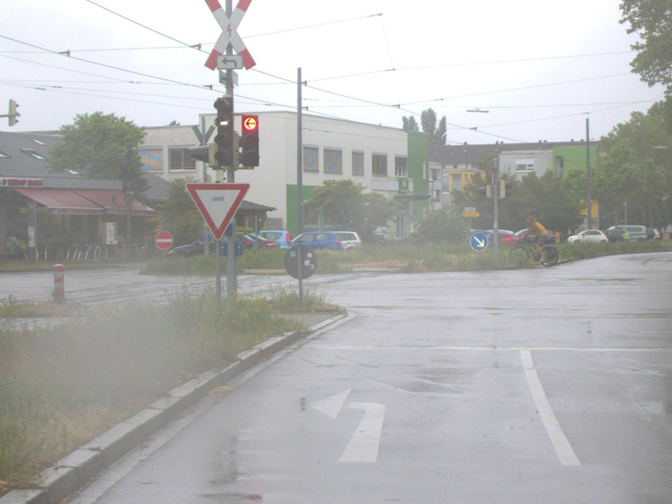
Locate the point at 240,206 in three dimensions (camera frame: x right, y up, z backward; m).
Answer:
(-1.22, 0.59, -21.22)

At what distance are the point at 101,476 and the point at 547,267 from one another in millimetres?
45618

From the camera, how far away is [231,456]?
69.9 feet

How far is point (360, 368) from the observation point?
69.6 feet

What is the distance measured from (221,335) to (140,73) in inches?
376

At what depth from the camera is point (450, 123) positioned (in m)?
21.0

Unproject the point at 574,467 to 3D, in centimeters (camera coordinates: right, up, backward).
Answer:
(156, -140, -1079)

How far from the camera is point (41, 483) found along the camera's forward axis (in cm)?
907

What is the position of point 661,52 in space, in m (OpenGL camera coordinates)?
(14.04, 8.52, -71.19)

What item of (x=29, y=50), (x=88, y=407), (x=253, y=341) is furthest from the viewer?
(x=29, y=50)

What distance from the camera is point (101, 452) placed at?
1050 centimetres

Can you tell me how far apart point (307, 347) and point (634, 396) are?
6.33 metres

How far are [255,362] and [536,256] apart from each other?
3775 centimetres

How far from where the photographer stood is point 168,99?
69.2 feet

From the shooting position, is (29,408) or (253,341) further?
(253,341)

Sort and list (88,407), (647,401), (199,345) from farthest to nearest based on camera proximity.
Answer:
1. (199,345)
2. (647,401)
3. (88,407)

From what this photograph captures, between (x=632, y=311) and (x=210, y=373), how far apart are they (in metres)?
12.3

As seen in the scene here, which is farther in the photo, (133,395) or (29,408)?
(133,395)

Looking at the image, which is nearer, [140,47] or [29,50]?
[140,47]

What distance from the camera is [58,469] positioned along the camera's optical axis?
32.1 feet

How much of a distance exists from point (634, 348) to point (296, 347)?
14.0ft

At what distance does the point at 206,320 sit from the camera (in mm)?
19181

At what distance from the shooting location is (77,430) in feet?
35.3
